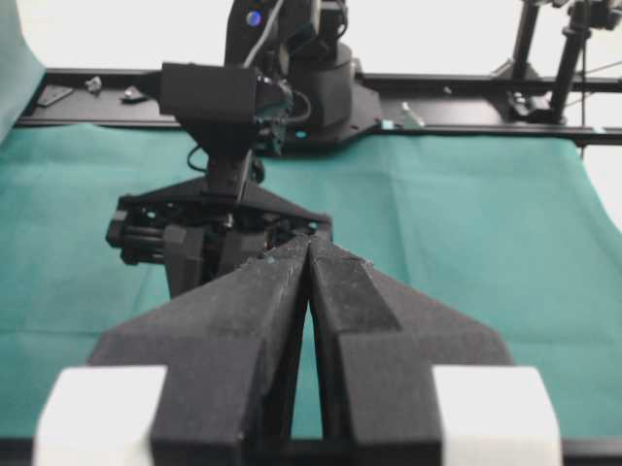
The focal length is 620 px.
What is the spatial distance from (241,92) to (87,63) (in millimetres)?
603

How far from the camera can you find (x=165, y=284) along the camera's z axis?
499mm

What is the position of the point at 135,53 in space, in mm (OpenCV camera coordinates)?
(-233, -248, 875)

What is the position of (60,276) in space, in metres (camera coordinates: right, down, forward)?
(-0.191, 0.038, 0.494)

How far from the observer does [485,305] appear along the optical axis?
492 mm

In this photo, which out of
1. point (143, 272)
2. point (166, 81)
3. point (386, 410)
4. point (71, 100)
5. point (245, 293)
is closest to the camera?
point (386, 410)

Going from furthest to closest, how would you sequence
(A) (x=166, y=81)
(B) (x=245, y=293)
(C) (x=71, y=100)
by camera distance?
(C) (x=71, y=100) > (A) (x=166, y=81) > (B) (x=245, y=293)

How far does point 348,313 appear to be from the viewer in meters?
0.071

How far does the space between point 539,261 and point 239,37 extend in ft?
1.045

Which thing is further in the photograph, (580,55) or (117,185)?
(580,55)

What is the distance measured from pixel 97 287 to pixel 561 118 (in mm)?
562

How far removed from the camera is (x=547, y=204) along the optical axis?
59.7 cm

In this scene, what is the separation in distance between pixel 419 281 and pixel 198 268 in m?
0.232

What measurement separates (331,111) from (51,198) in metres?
0.297

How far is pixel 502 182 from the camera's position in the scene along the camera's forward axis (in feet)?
2.039

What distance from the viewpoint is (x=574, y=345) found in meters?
0.470

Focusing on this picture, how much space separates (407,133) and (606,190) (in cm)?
21.8

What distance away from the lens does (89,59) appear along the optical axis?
2.795 ft

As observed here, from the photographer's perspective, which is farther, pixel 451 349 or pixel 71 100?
pixel 71 100

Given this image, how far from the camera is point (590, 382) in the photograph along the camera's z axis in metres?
0.446

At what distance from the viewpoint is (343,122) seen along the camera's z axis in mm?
676

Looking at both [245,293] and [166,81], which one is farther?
[166,81]

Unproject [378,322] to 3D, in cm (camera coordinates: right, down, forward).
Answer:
(0.8, 1.0, 6.7)
